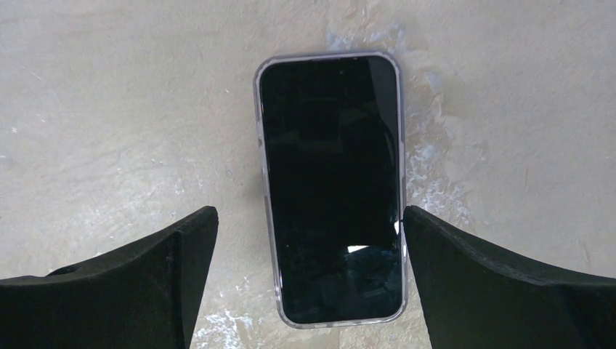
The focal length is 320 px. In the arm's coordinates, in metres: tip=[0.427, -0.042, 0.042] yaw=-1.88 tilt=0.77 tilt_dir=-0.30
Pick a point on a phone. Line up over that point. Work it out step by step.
Phone: at (327, 101)
Where the gripper would land: (311, 202)
Gap right in the picture ~ 0.009 m
Gap up in the picture ~ 0.053 m
Picture right, in the arm's axes = (cos(yaw), sin(yaw)) = (cos(-1.88), sin(-1.88)) = (-0.304, -0.953)
Picture up, in the arm's axes = (-sin(yaw), cos(yaw)) = (0.953, -0.304)
Move = gap right * picture right + gap up * picture up = 0.009 * (-0.304, -0.953) + 0.053 * (0.953, -0.304) = (0.048, -0.025) m
Goal = tip + move = (0.427, -0.042) + (0.048, -0.025) = (0.475, -0.067) m
Distance to move = sqrt(0.048**2 + (-0.025)**2) = 0.054 m
Already lined up (within 0.02 m)? 0.054 >= 0.02, so no
